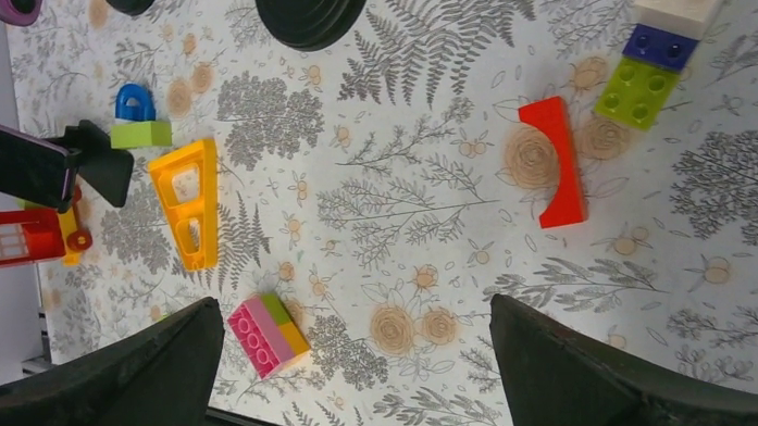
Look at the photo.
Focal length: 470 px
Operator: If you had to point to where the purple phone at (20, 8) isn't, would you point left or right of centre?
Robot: right
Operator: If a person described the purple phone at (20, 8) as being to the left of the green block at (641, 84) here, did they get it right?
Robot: yes
